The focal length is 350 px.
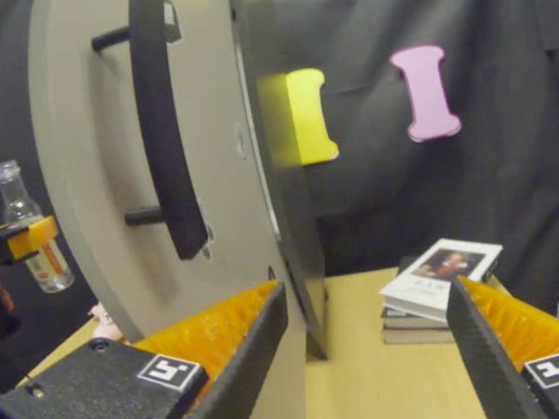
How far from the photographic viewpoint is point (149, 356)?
0.288 ft

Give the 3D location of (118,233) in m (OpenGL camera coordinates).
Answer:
(-0.076, -0.015, -0.144)

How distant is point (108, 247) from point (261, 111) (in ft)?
1.10

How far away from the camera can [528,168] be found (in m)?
0.70

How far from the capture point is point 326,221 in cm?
82.8

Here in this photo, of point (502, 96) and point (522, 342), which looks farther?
point (502, 96)

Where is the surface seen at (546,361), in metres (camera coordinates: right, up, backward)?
(0.067, -0.053, -0.062)

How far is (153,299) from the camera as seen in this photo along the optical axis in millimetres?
160

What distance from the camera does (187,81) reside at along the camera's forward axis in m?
0.25

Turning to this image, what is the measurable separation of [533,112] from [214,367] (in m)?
0.94

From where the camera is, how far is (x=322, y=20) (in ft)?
2.57

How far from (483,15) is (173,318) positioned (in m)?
1.02

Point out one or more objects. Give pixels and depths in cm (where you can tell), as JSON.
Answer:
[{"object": "black bar handle", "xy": [159, 126]}, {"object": "swung-out cabinet door", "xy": [106, 116], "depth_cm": 14.2}]

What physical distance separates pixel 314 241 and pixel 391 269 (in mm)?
251

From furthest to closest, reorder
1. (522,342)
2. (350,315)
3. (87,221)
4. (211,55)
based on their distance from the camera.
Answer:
(350,315) > (211,55) > (87,221) > (522,342)

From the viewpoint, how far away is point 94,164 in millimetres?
132

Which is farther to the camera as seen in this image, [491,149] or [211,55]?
[491,149]

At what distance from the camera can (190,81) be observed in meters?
0.26
